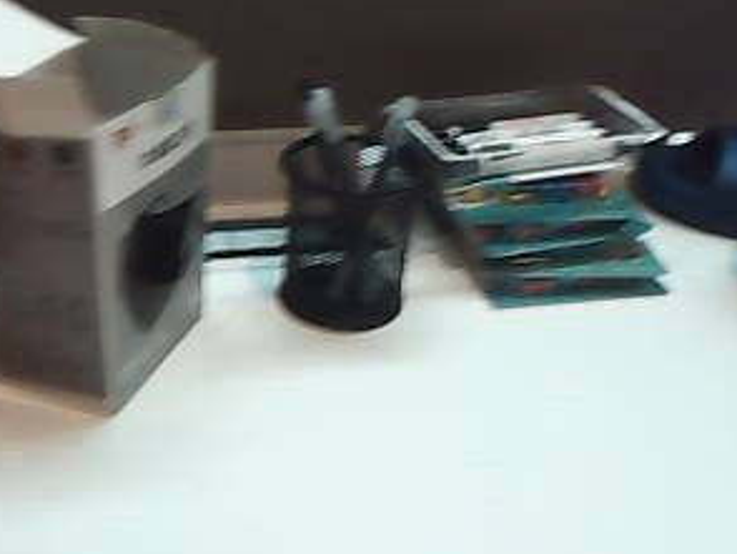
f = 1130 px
The depth of pixel [590, 186] minus the depth of pixel [314, 532] comes out to 264 mm.
The depth of pixel [171, 6] minus the depth of pixel [457, 447] comes out to 185 mm.
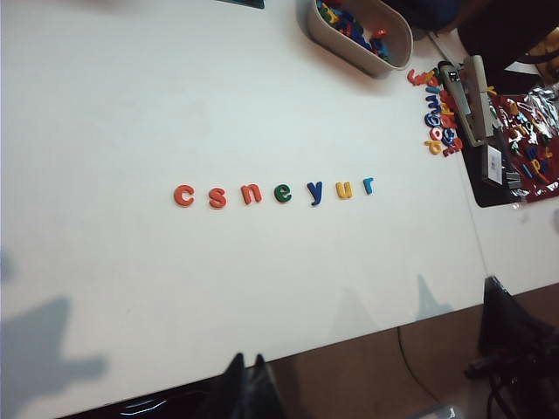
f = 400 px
The depth of pixel [474, 24] minus the depth of pixel [296, 346] comes out to 313 mm.
The depth of pixel [277, 54] minus the depth of the table at [132, 97] comes out to 117 mm.
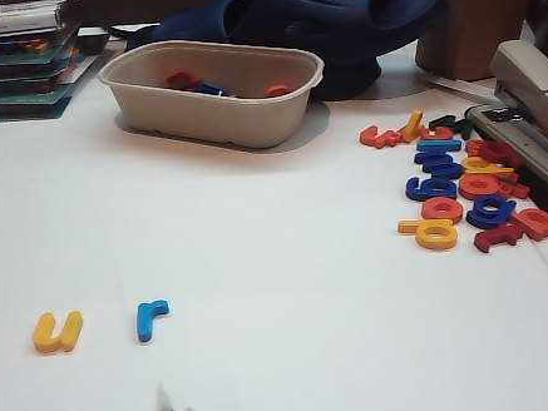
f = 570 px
The depth of pixel [527, 6] minus the depth of pixel [350, 174] comes out to 146 mm.
